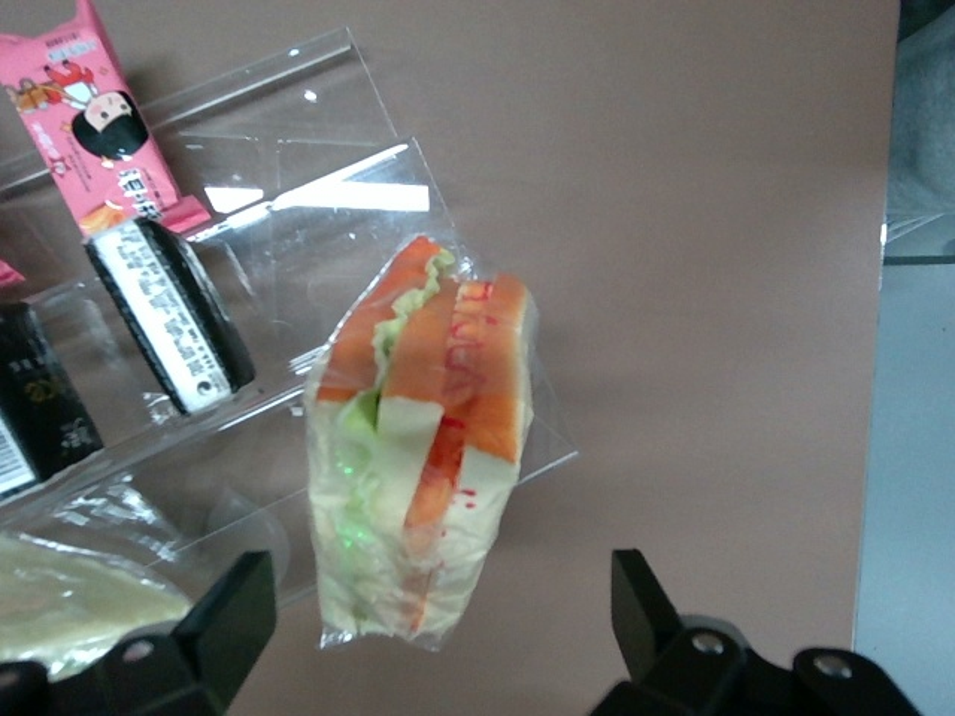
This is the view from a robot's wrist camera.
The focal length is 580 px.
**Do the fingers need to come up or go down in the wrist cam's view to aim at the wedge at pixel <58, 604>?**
down

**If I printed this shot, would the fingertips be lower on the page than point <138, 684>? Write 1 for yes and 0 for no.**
0

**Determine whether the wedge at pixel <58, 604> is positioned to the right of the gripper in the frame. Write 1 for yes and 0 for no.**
0

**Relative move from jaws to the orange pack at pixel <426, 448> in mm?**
5 mm to the left, 32 mm up, 7 mm back

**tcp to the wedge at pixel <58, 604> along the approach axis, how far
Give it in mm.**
21 mm

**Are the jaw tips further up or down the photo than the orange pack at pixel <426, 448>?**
down

